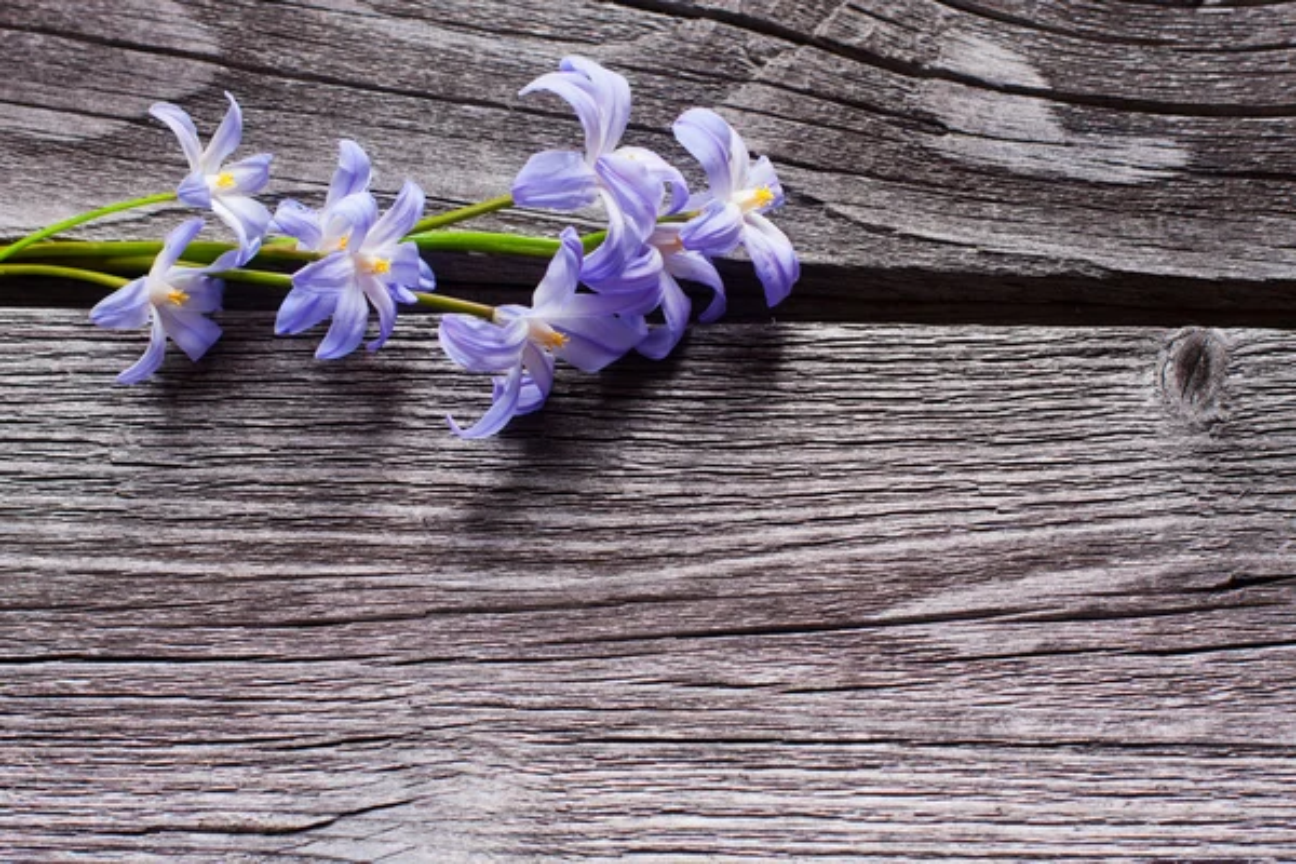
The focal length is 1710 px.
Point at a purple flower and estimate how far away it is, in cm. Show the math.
Position in the image: (599, 163)
Endpoints: (562, 61), (631, 255)
Apparent size = sqrt((631 - 562)^2 + (255 - 61)^2) = 206 px
Actual size ≈ 3.9 cm
Distance = focal length * actual size / apparent size = 1710 * 3.9 / 206 = 32.4 cm
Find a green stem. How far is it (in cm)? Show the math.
Position in the image: (463, 214)
Endpoints: (411, 232), (510, 199)
Apparent size = sqrt((510 - 411)^2 + (232 - 199)^2) = 104 px
Actual size ≈ 2.1 cm
Distance = focal length * actual size / apparent size = 1710 * 2.1 / 104 = 34.5 cm
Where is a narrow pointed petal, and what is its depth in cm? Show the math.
Position in the image: (605, 98)
Endpoints: (582, 57), (621, 137)
Apparent size = sqrt((621 - 582)^2 + (137 - 57)^2) = 89 px
Actual size ≈ 1.7 cm
Distance = focal length * actual size / apparent size = 1710 * 1.7 / 89 = 32.7 cm
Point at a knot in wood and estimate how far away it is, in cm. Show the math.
Position in the image: (1195, 374)
Endpoints: (1195, 422), (1197, 327)
Apparent size = sqrt((1197 - 1195)^2 + (422 - 327)^2) = 95 px
Actual size ≈ 2.1 cm
Distance = focal length * actual size / apparent size = 1710 * 2.1 / 95 = 37.8 cm
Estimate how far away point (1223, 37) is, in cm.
39.6
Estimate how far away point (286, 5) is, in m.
0.384
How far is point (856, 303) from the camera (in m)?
0.386
